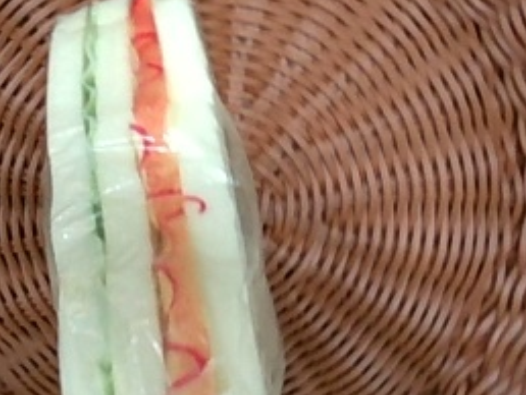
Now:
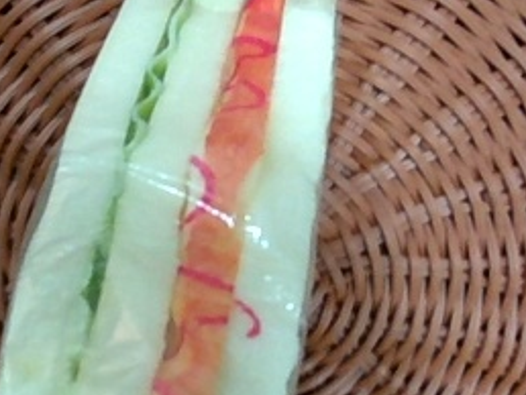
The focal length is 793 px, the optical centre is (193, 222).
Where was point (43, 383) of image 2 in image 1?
[79, 299]
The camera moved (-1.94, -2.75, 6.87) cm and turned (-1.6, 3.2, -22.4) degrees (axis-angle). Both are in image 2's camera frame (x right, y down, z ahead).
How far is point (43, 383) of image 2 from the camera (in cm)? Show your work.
Same point in image 1: (79, 299)
Lens distortion: small
With the camera's turn undone = (79, 299) rotated by (1.6, -3.2, 22.4) degrees = (18, 220)
Parallax in y = 220 - 383 = -163 px
Pixels from centre = 220 - 222 = -2 px
Depth = (focal length × move down - pixels from centre × move ahead) / parallax = (793 × (-2.75) - (-2) × 6.87) / (-163) = (-2180.75 - (-13.74)) / (-163) = -2167.01 / (-163) = 13.3 cm
